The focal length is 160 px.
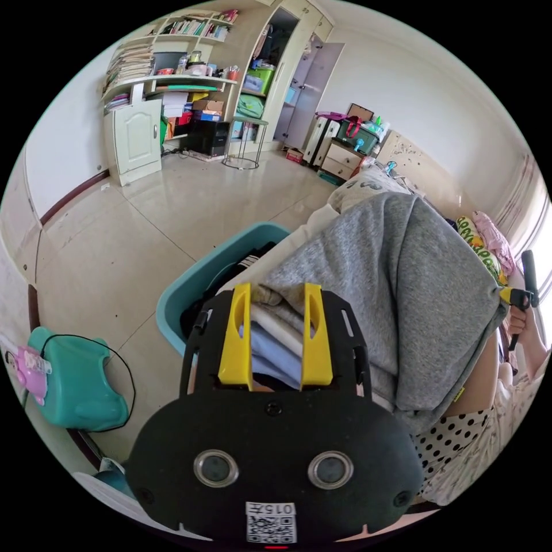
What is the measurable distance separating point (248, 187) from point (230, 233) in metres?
0.632

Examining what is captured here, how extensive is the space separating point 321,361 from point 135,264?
87.0cm

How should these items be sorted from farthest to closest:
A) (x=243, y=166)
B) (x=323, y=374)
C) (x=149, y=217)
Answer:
(x=243, y=166)
(x=149, y=217)
(x=323, y=374)

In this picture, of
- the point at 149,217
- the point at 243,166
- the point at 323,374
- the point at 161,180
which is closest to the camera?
the point at 323,374

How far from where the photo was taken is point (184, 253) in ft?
2.309

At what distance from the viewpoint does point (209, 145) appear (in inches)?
52.84

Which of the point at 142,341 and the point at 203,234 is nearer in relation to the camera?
the point at 142,341

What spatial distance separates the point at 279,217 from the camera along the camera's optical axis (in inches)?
42.32

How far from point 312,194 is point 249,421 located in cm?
173.2

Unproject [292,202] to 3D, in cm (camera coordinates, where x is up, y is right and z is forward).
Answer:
(66.0, 13.0, 125.4)

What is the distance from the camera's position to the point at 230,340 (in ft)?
0.251

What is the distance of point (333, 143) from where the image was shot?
1.534 metres

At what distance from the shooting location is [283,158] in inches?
80.22

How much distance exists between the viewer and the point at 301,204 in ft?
4.169

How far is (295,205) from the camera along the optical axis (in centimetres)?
123.7

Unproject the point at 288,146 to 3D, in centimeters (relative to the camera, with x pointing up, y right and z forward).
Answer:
(238.3, 19.4, 225.8)

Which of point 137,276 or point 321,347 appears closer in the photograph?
point 321,347

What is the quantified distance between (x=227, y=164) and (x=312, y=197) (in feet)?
3.266

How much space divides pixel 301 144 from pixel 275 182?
4.991 feet

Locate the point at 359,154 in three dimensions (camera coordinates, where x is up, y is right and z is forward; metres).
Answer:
(1.640, 1.059, 1.536)

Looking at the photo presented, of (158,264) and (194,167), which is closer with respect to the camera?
(158,264)

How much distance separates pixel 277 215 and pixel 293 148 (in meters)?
2.099

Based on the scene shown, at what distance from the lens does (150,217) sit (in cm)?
76.7
